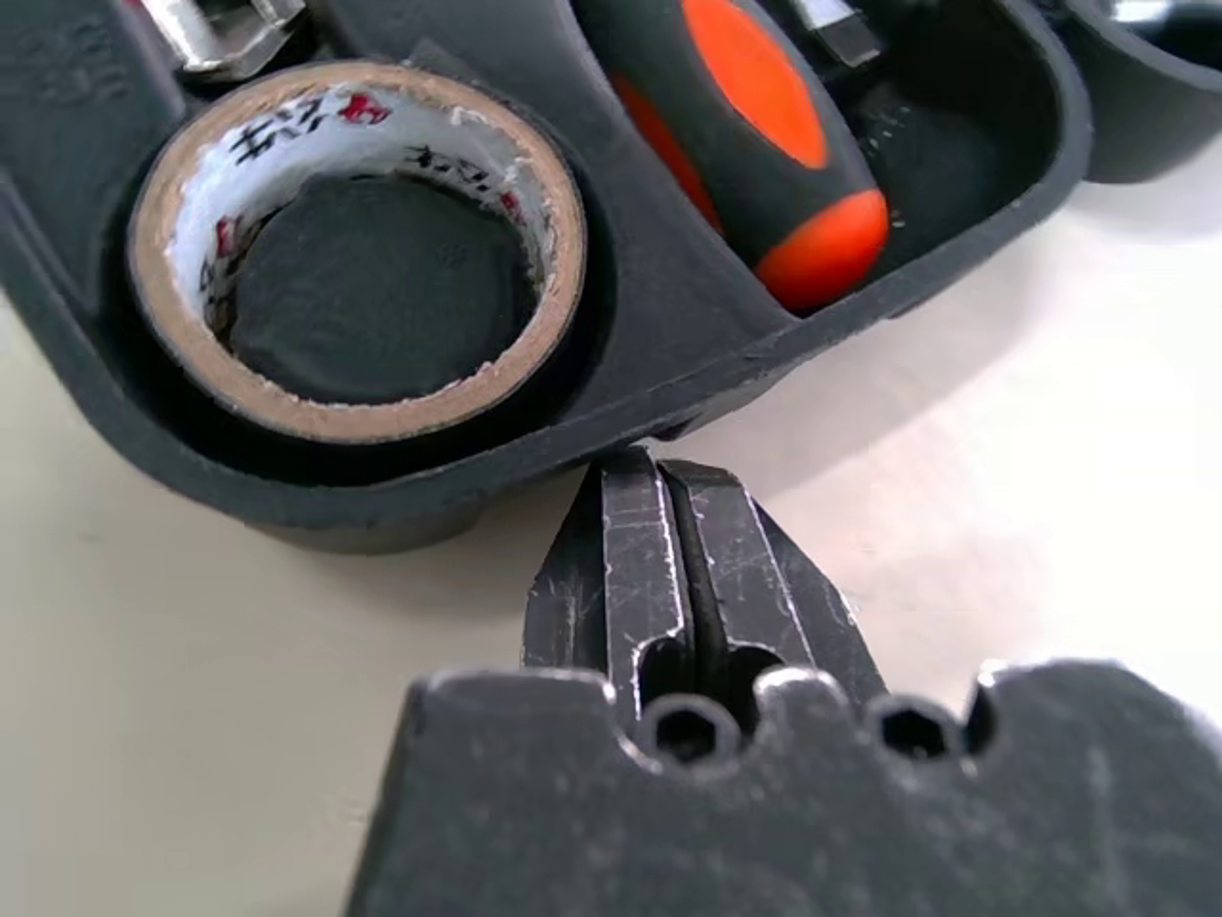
(1) To reach the orange-and-black screwdriver located at (x=718, y=90) starting at the tape roll located at (x=358, y=119), which would be the wrong way to move in the image, right or left?
Solution: left
(2) Name the side of the tape roll located at (x=358, y=119) where the orange-and-black screwdriver located at (x=718, y=90) is, right or left.
Solution: right
